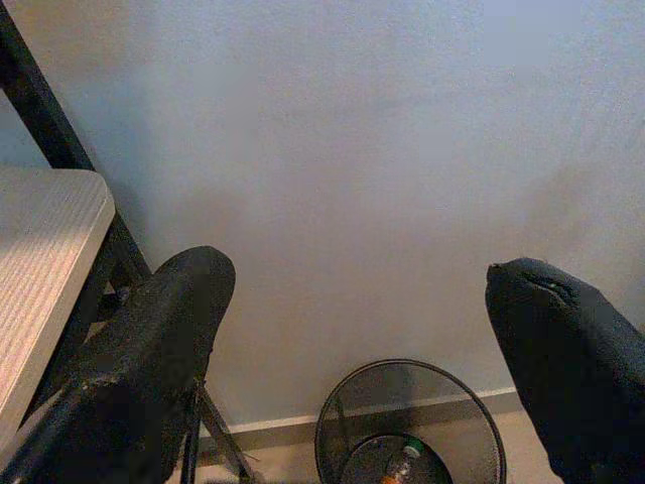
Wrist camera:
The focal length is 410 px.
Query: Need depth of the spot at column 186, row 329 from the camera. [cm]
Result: Around 7.4 cm
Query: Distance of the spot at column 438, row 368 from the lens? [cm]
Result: Around 63.8 cm
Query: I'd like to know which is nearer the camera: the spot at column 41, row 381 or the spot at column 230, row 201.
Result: The spot at column 41, row 381
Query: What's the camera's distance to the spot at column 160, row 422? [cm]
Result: Around 6.5 cm
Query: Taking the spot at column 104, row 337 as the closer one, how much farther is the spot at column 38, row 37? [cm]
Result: Around 21.0 cm
